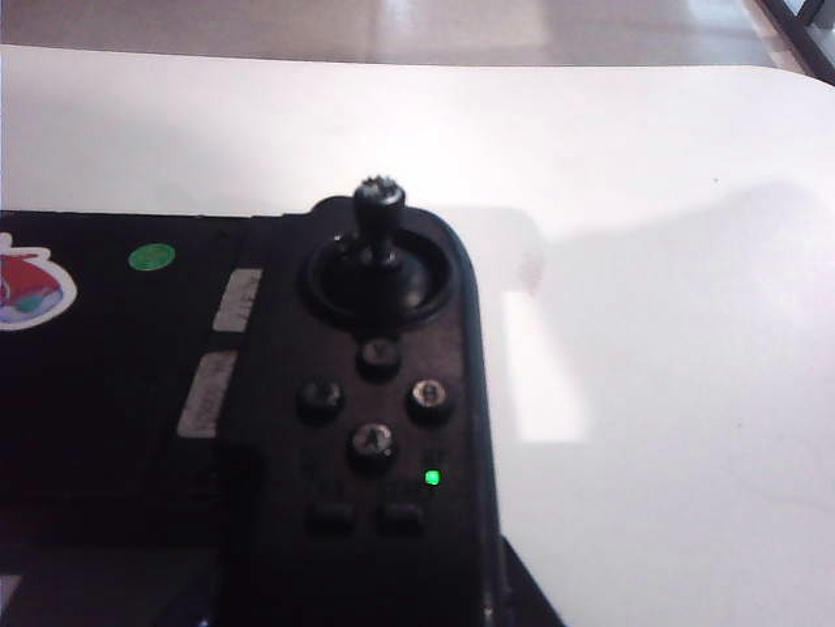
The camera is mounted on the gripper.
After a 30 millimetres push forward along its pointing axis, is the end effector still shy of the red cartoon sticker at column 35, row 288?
yep
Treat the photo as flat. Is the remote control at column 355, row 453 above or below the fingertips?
above
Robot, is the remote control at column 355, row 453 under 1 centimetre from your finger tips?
nope
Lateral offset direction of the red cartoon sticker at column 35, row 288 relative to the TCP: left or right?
left
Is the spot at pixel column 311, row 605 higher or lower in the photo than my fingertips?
lower
